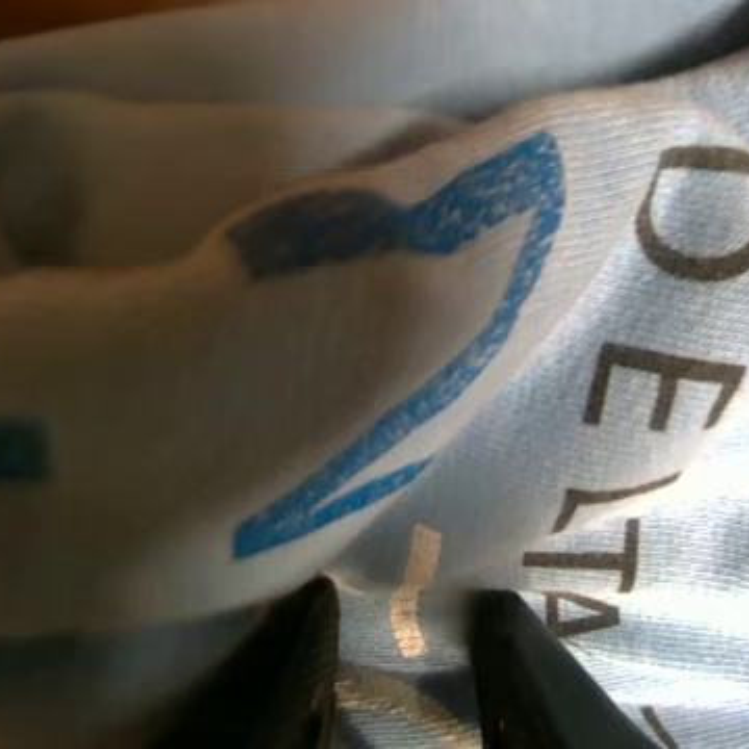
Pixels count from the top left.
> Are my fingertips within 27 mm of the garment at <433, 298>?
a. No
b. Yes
a. No
